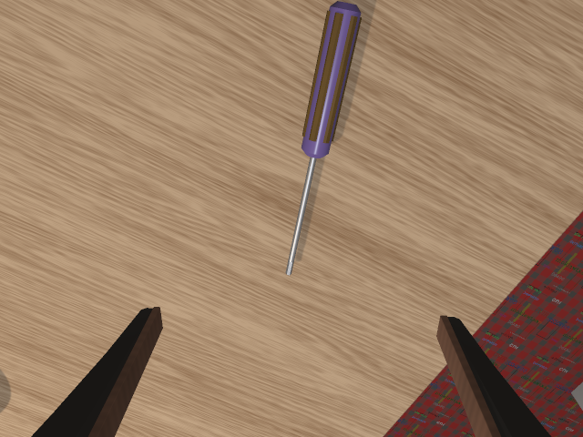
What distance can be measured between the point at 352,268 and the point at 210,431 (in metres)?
0.188

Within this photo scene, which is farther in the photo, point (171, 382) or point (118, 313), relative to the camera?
point (171, 382)

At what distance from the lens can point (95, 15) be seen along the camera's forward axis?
23.7 cm

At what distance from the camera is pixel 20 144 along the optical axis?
26.9 cm

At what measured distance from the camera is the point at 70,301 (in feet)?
1.038

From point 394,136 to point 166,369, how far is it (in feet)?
0.770

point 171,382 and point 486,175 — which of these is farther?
point 171,382

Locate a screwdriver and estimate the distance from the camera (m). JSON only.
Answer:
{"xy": [326, 96], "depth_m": 0.233}

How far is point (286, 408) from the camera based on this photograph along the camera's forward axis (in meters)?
0.350

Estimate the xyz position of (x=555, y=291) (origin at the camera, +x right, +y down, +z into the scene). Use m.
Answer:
(0.724, 0.201, 1.247)

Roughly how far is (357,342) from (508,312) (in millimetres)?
1133

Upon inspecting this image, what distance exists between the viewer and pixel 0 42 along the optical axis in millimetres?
245

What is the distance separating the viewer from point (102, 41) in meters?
0.242

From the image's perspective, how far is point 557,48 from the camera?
0.233m

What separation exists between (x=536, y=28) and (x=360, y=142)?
4.09 inches

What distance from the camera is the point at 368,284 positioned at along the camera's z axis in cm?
29.9

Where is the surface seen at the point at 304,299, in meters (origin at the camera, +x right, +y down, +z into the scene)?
(0.009, 0.055, 0.306)

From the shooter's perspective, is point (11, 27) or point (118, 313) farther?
point (118, 313)
